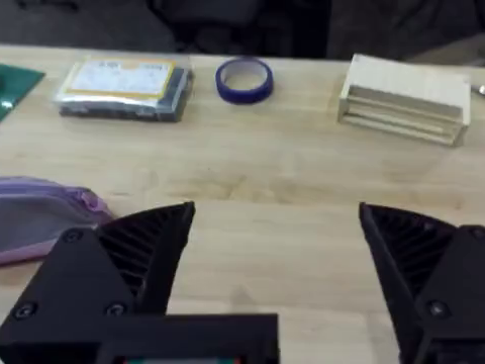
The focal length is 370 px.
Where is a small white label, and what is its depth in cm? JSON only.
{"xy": [134, 77], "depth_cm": 59.3}
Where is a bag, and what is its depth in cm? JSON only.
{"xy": [9, 212], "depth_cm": 40.7}
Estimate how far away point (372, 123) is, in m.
0.572
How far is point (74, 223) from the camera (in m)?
0.436
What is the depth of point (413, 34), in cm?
221.7
